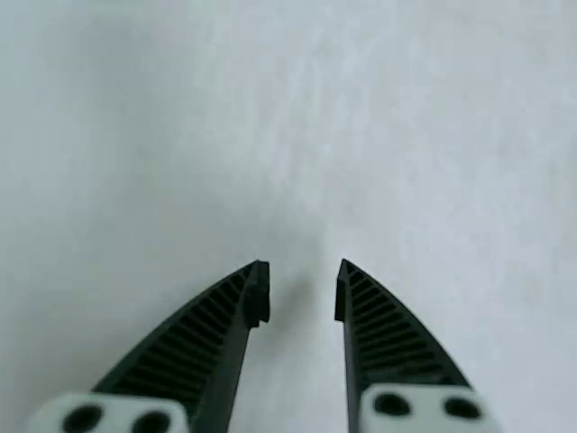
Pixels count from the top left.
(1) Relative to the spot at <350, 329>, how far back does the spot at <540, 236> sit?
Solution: 3.3 centimetres
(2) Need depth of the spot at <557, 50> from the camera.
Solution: 13.6 centimetres
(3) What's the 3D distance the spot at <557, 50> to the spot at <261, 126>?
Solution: 10.4 centimetres
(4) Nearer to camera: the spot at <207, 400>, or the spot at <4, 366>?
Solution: the spot at <207, 400>
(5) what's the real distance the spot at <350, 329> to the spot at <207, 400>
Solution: 3.8 centimetres
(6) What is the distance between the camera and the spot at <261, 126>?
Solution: 15.3 centimetres
